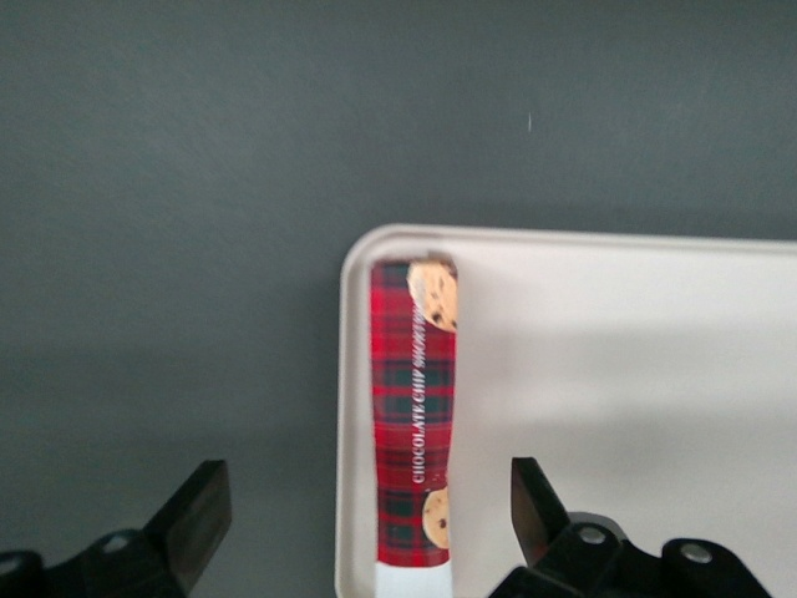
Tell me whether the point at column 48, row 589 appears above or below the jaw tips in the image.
Below
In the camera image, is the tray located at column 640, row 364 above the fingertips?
Yes
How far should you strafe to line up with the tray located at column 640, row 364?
158 mm to the right
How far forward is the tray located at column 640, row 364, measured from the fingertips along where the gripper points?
Around 129 mm
